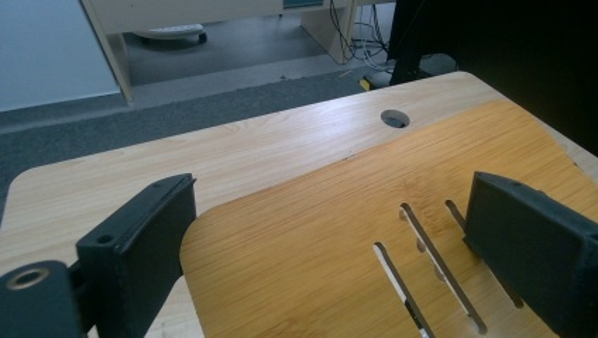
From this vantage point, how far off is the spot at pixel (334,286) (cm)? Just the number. 8.0
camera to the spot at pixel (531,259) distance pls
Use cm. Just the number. 6.5
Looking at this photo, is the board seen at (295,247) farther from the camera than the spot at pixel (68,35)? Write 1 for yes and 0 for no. 0
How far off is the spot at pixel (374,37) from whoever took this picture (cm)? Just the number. 188.8
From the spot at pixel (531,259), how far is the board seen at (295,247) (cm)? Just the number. 5.4
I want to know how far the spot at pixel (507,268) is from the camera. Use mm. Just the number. 73
